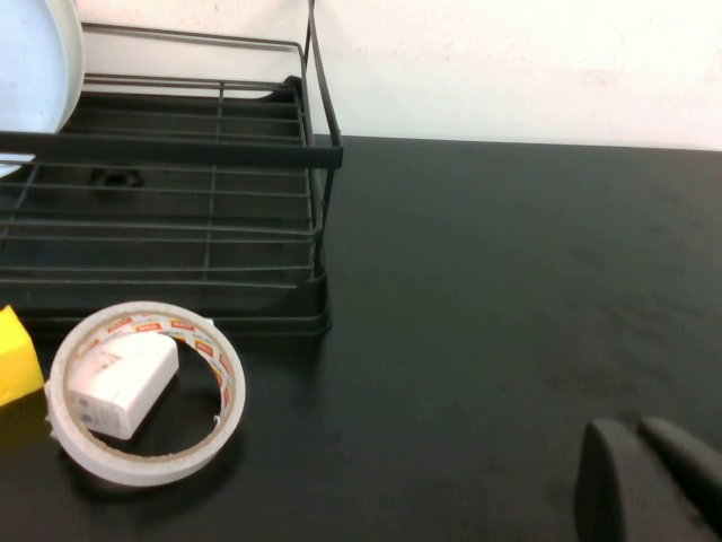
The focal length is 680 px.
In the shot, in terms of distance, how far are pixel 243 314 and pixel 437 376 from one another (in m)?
0.13

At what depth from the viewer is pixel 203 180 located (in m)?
0.56

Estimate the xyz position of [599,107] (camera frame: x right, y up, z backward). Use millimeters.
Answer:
(253, 187, -725)

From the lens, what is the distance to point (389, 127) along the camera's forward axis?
708 millimetres

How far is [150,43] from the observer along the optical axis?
2.031ft

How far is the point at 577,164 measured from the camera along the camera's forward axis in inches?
27.15

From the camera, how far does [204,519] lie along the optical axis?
1.121 feet

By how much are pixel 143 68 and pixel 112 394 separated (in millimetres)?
385

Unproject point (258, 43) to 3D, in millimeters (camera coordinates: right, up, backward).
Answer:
(-92, 223, -634)

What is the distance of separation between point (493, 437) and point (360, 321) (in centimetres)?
11.9

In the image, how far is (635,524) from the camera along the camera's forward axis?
0.08 meters

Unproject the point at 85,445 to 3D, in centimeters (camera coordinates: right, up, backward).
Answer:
(-12.8, -7.4, -32.2)

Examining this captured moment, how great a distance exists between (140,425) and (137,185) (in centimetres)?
23.2

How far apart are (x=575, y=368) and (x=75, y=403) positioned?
12.27 inches

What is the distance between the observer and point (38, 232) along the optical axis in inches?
18.89

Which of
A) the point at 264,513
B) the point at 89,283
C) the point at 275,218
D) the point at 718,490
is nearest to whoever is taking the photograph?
the point at 718,490

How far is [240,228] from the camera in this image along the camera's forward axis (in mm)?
507

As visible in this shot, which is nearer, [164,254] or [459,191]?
[164,254]

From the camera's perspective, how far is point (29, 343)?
370mm

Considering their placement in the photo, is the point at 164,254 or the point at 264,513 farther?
the point at 164,254

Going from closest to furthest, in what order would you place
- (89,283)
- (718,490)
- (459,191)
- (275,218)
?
(718,490)
(89,283)
(275,218)
(459,191)

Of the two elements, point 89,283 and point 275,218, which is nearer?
point 89,283

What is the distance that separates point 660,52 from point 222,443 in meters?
0.60
